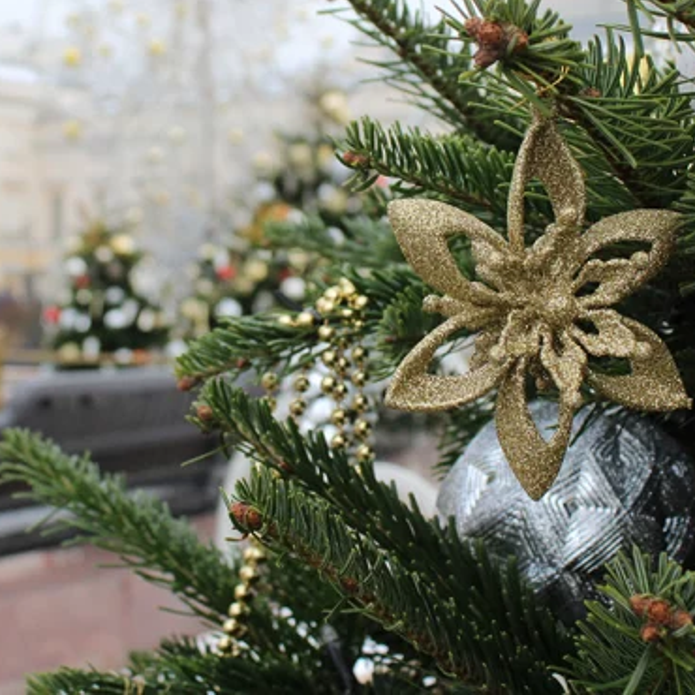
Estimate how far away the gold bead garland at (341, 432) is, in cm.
97.1
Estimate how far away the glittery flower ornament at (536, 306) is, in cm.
69.3
